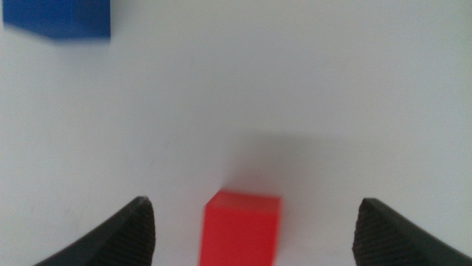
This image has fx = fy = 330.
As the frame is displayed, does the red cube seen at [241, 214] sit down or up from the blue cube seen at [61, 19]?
Down
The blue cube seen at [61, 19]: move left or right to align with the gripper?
Right
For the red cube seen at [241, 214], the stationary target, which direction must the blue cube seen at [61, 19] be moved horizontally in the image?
Right
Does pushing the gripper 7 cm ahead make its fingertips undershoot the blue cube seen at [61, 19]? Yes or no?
Yes
